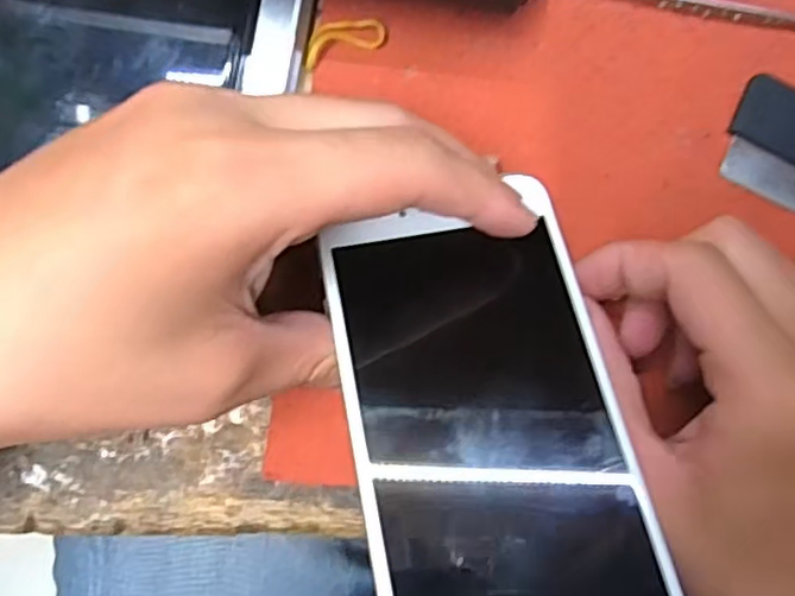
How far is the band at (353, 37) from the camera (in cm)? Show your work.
Edges: (304, 58), (387, 30)
Physical span: about 2.9 cm
Apparent span = sqrt((387 - 304)^2 + (58 - 30)^2) = 88 px
Focal length: about 720 px
Depth = focal length * physical span / apparent span = 720 * 2.9 / 88 = 23.7 cm
